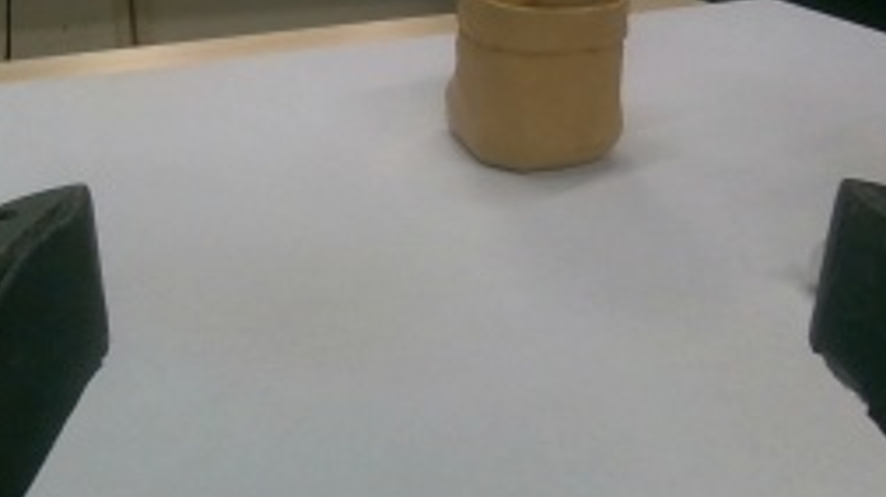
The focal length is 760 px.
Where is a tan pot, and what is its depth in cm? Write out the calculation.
Pixel: (537, 54)
Edges: (458, 69), (619, 79)
Span in the image = √((619 − 458)² + (79 − 69)²) = 161 px
Real span ≈ 7.3 cm
Depth = focal length × real span / span in the image = 760 × 7.3 / 161 = 34.5 cm
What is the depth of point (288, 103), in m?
0.405
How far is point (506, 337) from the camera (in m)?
0.249
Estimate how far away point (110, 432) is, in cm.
20.5
